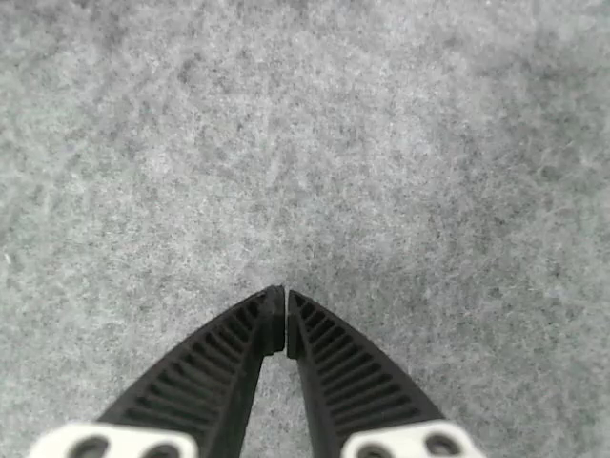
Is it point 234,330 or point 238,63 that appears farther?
point 238,63

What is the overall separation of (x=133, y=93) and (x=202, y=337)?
0.12 meters

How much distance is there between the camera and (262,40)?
18.0 centimetres

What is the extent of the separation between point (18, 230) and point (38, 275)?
0.85 inches

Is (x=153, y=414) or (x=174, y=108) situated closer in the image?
(x=153, y=414)

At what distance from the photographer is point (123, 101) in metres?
0.18

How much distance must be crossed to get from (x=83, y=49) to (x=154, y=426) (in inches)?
6.33

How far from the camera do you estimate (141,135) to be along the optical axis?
0.18 m

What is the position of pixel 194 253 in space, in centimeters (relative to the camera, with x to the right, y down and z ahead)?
(-4.2, 1.1, 17.1)

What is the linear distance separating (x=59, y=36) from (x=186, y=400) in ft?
0.54

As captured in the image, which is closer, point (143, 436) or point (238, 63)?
point (143, 436)

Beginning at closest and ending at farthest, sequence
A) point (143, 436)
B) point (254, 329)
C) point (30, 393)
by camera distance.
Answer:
point (143, 436) → point (254, 329) → point (30, 393)

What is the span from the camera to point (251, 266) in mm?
171

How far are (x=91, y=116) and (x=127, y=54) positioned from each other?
0.096ft

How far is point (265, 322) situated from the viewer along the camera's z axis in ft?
0.38

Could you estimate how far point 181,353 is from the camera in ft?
0.32

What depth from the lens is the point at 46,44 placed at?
177 mm

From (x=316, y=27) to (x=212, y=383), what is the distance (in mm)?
149

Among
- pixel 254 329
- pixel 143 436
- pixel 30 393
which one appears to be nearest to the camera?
pixel 143 436

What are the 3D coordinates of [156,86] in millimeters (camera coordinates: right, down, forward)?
(-59, -57, 179)

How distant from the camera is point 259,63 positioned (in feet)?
0.59

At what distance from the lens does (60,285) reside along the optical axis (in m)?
0.17

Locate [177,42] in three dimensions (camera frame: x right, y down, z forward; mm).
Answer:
(-50, -75, 179)
